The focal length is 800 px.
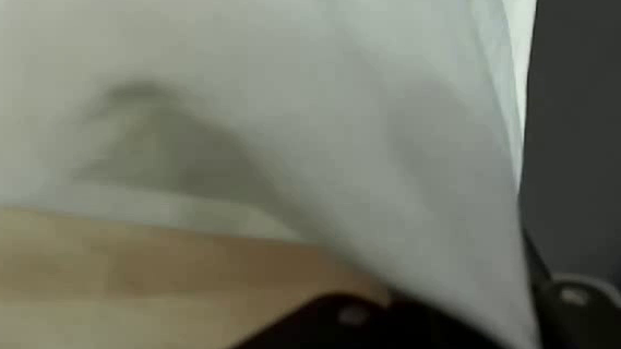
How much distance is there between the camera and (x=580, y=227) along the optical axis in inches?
76.94

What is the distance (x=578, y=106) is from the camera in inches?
68.65

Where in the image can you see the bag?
(162,2)

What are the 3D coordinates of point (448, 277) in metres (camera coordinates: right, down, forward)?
(0.023, 0.017, 0.132)

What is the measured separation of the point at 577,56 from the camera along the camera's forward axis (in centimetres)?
166.5

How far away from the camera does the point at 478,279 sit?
0.430 ft

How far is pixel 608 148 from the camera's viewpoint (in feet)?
6.12

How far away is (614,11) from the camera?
1.66 meters

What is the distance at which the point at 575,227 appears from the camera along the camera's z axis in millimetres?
1944

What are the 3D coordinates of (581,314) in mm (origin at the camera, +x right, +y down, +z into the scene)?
(41, 21, 120)

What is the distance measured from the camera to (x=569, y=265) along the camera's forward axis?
2.01 m
